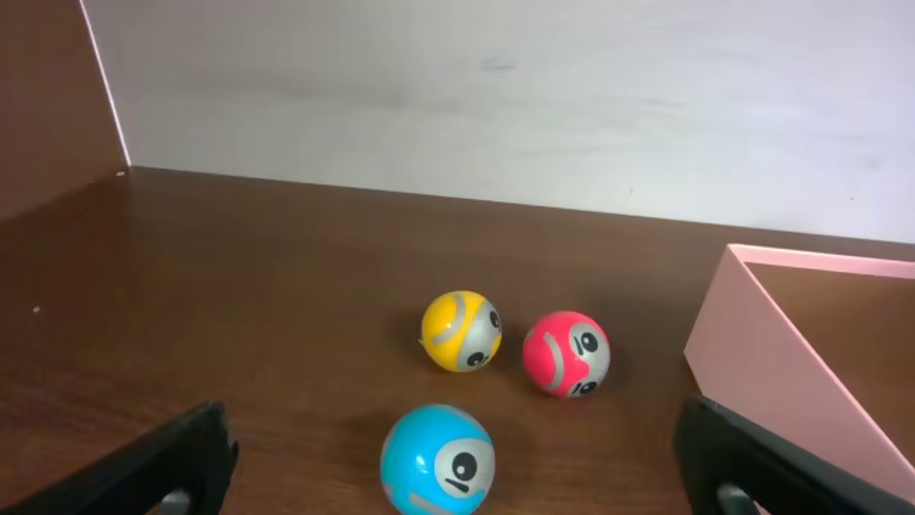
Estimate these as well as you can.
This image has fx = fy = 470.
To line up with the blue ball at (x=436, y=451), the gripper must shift left.
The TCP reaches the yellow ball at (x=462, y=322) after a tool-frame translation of 2 millimetres to the right, 109 millimetres down and 198 millimetres forward.
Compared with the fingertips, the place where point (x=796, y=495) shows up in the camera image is lower.
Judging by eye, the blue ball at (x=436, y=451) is 221 millimetres from the camera.
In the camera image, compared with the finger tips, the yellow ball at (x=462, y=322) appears higher.
